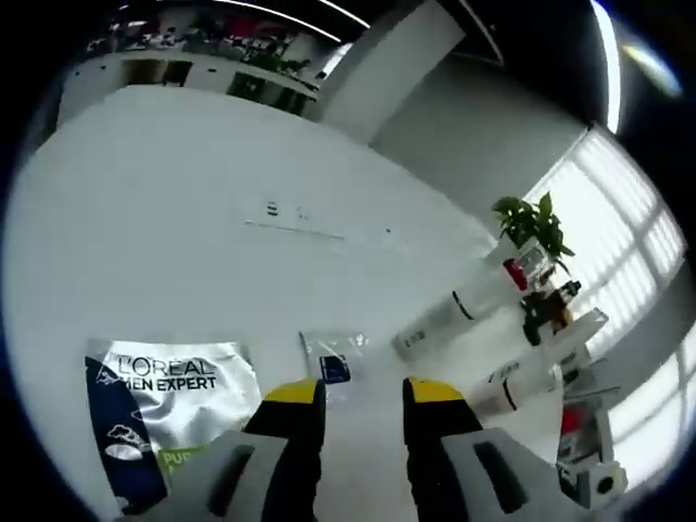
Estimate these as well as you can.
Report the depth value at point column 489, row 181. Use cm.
202.6 centimetres.
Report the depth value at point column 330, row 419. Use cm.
14.4 centimetres.
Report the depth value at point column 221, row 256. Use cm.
17.5 centimetres.
